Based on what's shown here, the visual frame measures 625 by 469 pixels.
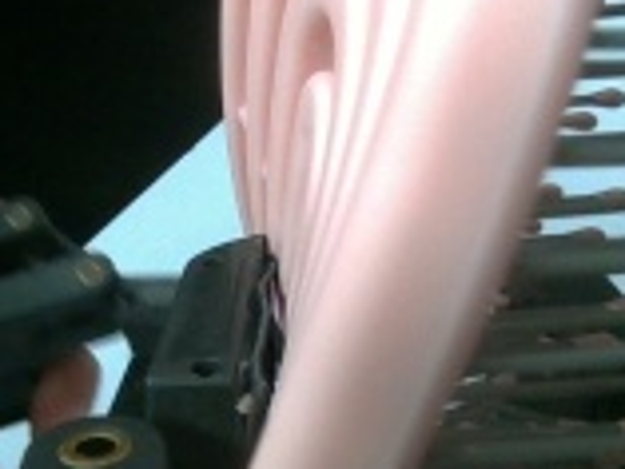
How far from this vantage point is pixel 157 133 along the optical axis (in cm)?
126.2

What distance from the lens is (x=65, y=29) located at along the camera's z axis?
1.117 meters

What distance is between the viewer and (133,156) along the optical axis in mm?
1256

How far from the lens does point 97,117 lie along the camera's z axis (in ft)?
3.922

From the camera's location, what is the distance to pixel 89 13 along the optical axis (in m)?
1.125
